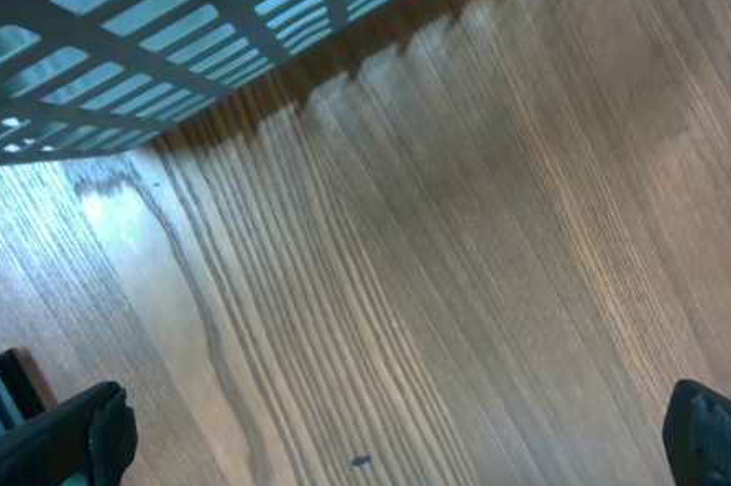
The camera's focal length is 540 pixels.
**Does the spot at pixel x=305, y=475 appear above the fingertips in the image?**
No.

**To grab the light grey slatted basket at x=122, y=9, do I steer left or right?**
Left.

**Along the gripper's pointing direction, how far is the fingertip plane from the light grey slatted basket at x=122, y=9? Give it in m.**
0.080 m.

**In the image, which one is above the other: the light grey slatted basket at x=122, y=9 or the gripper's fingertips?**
The light grey slatted basket at x=122, y=9.

